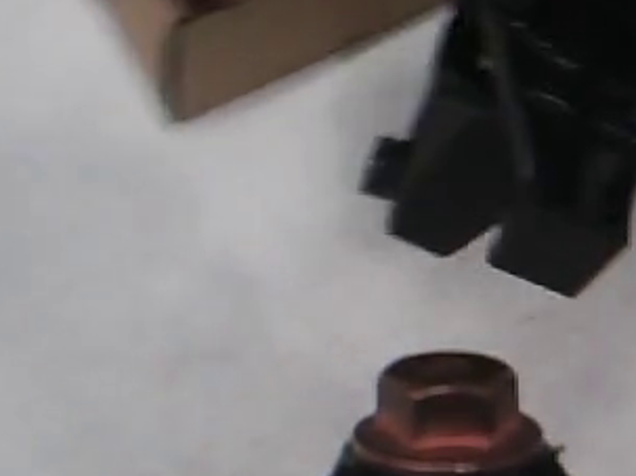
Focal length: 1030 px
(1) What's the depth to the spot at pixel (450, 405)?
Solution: 10.1 cm
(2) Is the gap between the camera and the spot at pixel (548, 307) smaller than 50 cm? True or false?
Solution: true
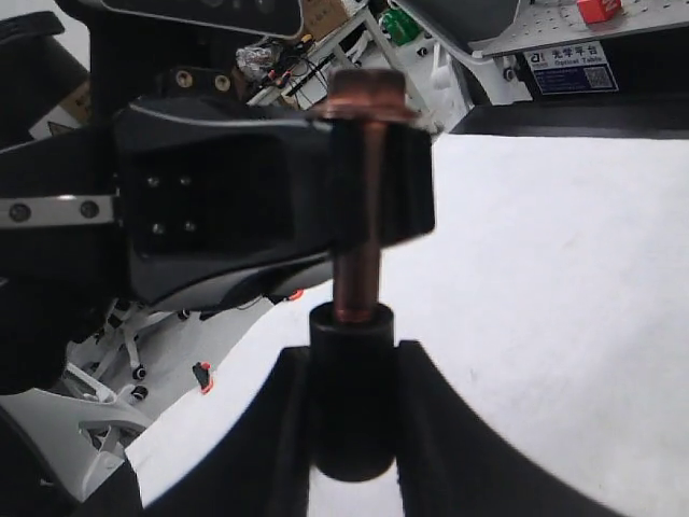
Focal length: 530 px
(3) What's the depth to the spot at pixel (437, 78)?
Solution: 147.3 cm
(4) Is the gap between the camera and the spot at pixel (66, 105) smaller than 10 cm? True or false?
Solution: false
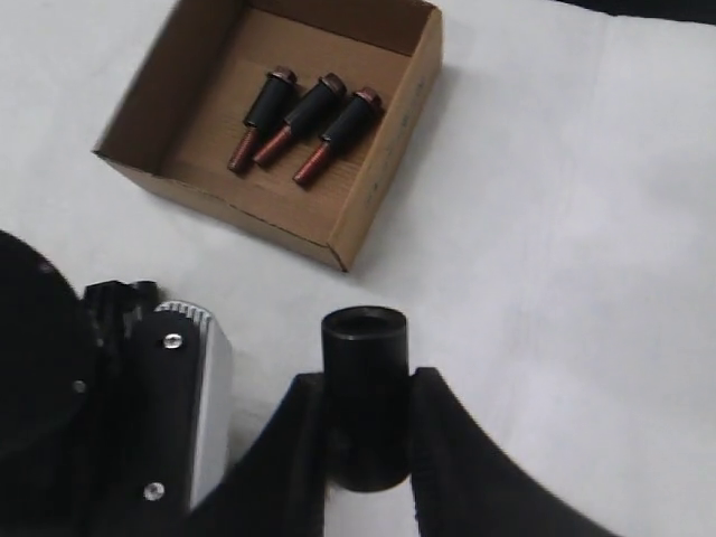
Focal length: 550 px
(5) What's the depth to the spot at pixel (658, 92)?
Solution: 31.5 cm
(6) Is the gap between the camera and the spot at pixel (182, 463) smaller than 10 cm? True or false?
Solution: false
